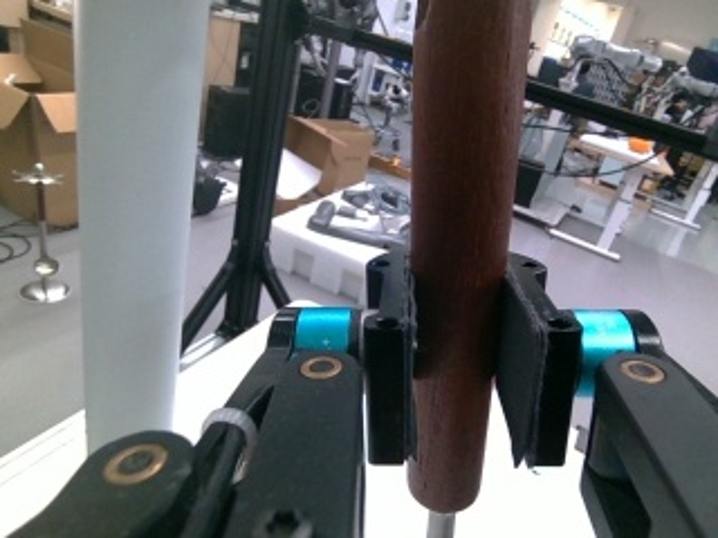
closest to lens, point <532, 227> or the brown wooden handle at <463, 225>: brown wooden handle at <463, 225>
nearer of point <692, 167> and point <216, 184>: point <216, 184>
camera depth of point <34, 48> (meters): 2.2
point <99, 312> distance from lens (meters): 0.1
